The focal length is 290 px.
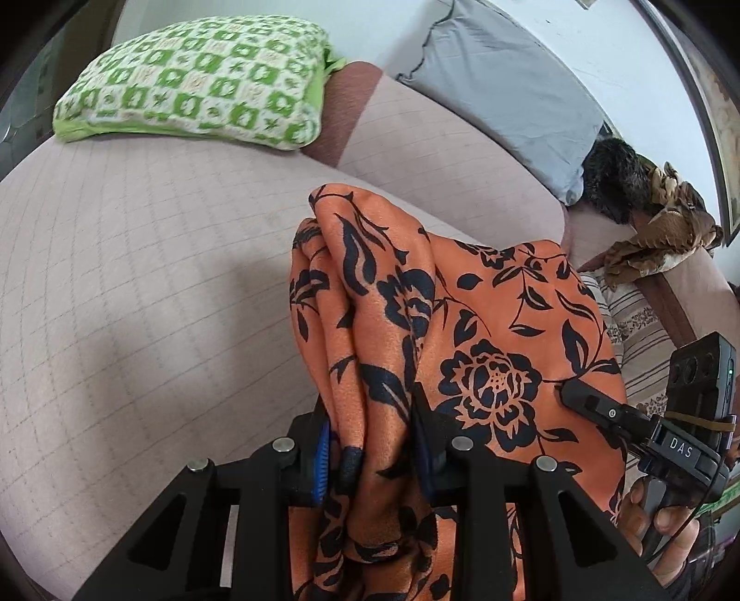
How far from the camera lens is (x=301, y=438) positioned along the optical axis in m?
0.078

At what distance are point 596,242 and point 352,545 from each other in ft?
3.244

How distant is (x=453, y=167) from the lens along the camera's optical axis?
529mm

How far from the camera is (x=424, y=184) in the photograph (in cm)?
54.6

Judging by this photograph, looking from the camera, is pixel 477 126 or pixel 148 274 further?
pixel 477 126

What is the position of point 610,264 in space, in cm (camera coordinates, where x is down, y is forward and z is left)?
(-15.4, 62.1, -73.4)

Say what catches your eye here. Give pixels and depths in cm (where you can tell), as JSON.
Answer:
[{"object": "large printed flower", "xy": [490, 384]}, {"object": "green-and-white patterned cushion", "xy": [194, 93]}, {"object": "grey pillow", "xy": [500, 93], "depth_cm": 49.1}]

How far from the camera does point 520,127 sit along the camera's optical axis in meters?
0.540

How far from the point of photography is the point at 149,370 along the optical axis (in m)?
0.135

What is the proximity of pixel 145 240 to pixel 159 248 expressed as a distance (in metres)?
0.019

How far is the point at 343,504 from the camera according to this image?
0.078m

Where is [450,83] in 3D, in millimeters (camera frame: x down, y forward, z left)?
(-557, 496, -196)

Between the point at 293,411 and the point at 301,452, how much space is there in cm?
10.4

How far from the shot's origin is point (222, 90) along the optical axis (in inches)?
11.21

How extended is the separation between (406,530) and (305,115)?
495 mm

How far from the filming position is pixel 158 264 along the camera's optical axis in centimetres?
17.7

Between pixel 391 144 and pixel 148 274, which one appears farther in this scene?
pixel 391 144

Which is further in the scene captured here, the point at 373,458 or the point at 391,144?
the point at 391,144
